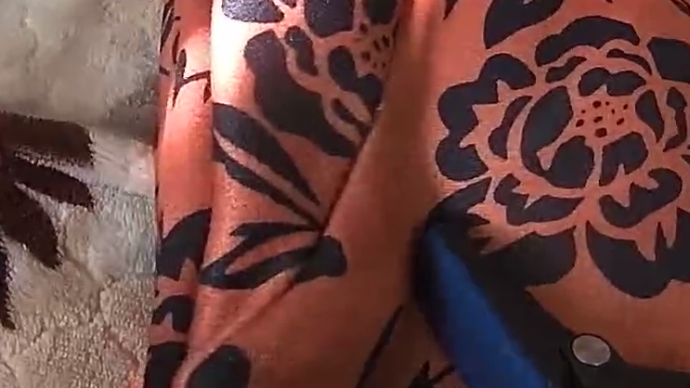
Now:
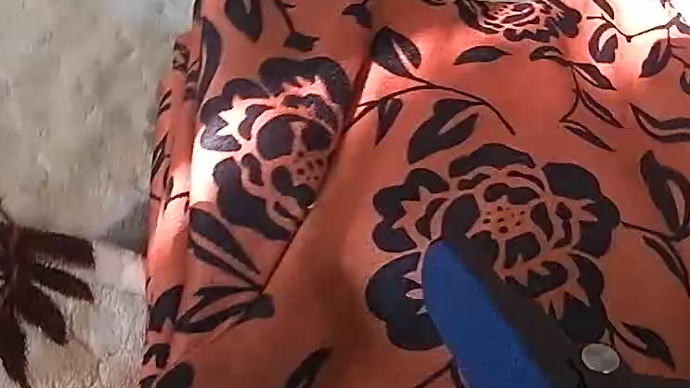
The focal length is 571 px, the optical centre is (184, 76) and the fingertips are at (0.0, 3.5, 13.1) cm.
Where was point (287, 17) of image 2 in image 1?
out of view
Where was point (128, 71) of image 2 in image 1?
out of view
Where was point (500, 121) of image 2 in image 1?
out of view
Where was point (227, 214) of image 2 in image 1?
[270, 115]
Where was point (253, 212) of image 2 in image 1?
[305, 113]
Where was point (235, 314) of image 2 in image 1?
[289, 265]
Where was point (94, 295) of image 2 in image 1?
[93, 199]
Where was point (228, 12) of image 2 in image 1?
out of view
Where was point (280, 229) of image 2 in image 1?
[343, 140]
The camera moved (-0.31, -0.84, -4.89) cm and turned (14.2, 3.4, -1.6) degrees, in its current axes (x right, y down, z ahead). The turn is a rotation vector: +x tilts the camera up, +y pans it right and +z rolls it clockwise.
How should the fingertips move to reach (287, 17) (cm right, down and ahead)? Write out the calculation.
Same point in image 1: out of view, so can't triangulate
Estimated depth: about 19.4 cm
Right of the camera = (x - centre x) * depth / focal length = (287 - 184) * 19.4 / 571 = 3.5 cm
Down from the camera = (y - centre y) * depth / focal length = (17 - 76) * 19.4 / 571 = -2.0 cm
From the fingertips = (right, down, depth) - fingertips = (3.5, -2.0, 19.4) - (0.0, 3.5, 13.1) = (3.5, -5.5, 6.3) cm
Between the fingers? no
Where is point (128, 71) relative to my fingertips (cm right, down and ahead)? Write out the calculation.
Same point in image 1: out of view, so can't triangulate
Estimated depth: about 26.6 cm
Right of the camera = (x - centre x) * depth / focal length = (128 - 184) * 26.6 / 571 = -2.6 cm
Down from the camera = (y - centre y) * depth / focal length = (71 - 76) * 26.6 / 571 = -0.2 cm
From the fingertips = (right, down, depth) - fingertips = (-2.6, -0.2, 26.6) - (0.0, 3.5, 13.1) = (-2.6, -3.7, 13.5) cm
Between the fingers? no
